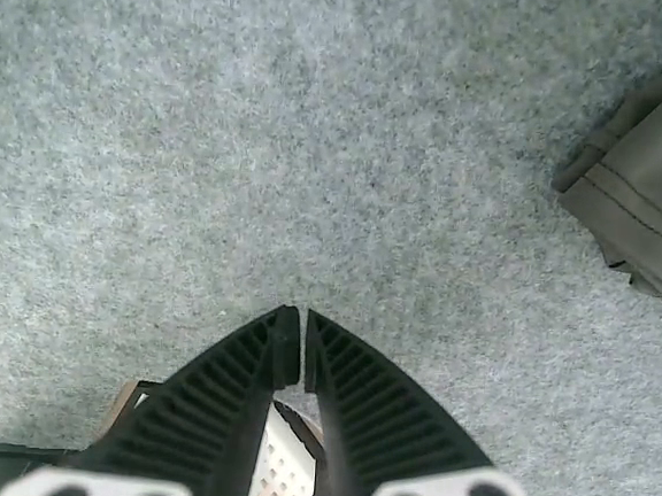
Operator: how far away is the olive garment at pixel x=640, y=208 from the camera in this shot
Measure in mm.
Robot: Around 172 mm.
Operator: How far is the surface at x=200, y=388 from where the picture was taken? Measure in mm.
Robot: Around 101 mm.
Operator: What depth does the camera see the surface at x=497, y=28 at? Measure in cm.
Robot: Around 17 cm.
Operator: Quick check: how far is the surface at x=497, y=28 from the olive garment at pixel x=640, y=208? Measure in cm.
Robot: Around 8 cm.
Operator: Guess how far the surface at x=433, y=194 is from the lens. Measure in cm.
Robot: Around 20 cm.
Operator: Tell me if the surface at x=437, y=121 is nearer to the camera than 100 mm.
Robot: Nope.
